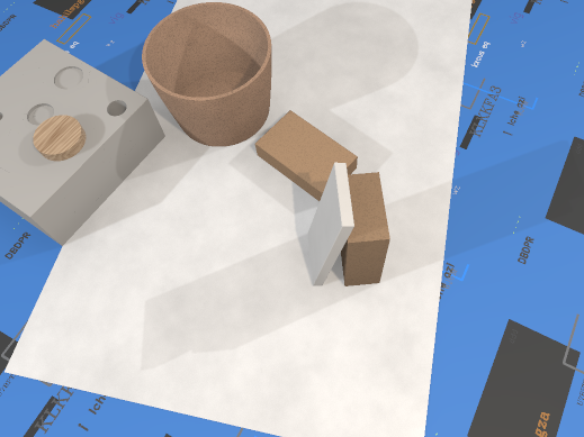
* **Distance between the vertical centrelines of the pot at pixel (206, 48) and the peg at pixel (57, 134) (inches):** 7
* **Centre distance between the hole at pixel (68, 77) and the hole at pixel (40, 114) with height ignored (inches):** 2
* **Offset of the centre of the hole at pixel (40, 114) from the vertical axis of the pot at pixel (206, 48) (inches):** 7
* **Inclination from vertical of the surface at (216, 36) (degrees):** 6
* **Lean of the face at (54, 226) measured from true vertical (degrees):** 0
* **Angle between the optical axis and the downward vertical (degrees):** 25
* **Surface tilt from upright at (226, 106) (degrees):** 5
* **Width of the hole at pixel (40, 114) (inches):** 1
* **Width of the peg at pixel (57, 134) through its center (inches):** 2
